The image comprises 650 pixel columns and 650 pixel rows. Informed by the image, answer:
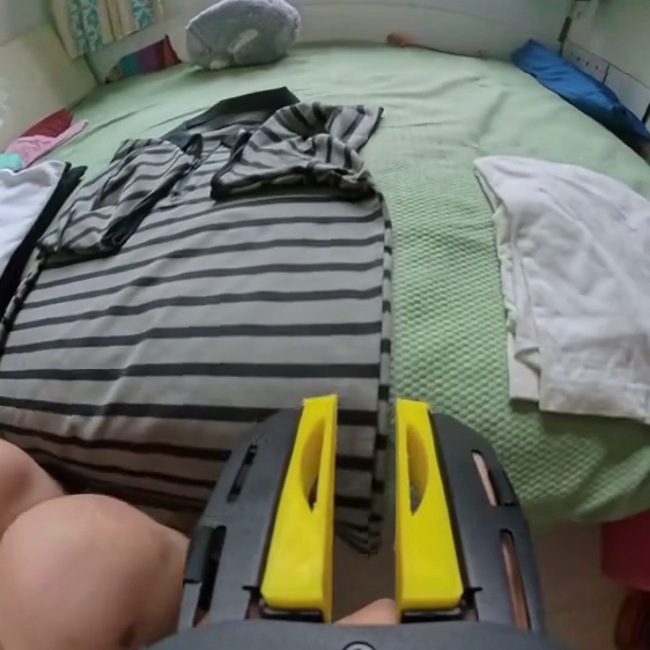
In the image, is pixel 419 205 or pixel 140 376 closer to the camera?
pixel 140 376

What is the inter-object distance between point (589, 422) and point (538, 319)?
0.322 feet

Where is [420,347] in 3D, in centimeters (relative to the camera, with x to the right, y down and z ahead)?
(7.4, 1.6, 24.6)

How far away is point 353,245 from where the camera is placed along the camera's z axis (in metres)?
0.31

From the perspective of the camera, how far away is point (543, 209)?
28.0cm

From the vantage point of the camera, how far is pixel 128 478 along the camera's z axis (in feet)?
0.89

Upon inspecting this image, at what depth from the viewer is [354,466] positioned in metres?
0.22

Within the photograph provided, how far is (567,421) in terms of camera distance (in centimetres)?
20.5

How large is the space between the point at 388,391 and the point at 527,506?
157 millimetres

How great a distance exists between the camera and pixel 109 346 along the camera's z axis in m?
0.29

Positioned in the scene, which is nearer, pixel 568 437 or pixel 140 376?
pixel 568 437

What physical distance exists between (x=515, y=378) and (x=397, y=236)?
17.5cm

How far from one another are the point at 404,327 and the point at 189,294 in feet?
0.65

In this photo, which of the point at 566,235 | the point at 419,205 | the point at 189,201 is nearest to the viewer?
the point at 566,235

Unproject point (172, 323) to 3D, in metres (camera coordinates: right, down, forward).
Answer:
(-0.137, -0.007, 0.282)

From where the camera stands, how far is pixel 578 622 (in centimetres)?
34.5

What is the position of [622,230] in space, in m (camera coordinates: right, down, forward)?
(0.326, -0.135, 0.270)

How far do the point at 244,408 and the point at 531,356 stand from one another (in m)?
0.23

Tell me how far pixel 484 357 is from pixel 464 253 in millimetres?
119

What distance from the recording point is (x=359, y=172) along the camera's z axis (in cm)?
34.0

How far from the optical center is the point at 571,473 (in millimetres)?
195

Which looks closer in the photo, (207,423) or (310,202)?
(207,423)

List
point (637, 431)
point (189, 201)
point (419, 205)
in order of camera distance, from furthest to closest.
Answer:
point (189, 201), point (419, 205), point (637, 431)
